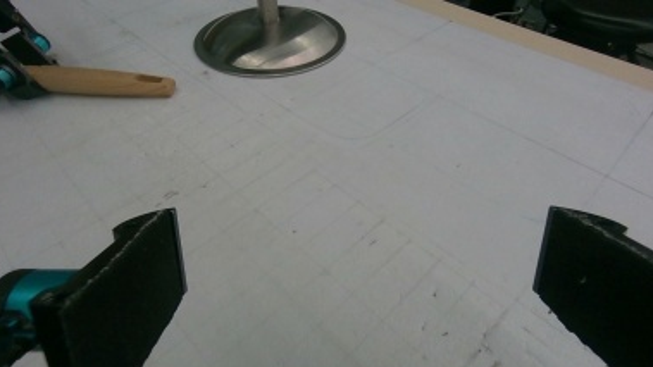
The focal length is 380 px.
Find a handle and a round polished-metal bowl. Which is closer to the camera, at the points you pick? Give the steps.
Handle: pixel (78, 81), depth ≈ 29.7 cm
Round polished-metal bowl: pixel (250, 47), depth ≈ 34.4 cm
Compare the depths: 29.7 < 34.4
Closer: handle
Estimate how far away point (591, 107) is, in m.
0.290
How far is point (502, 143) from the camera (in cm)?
26.3
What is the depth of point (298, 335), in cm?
17.5
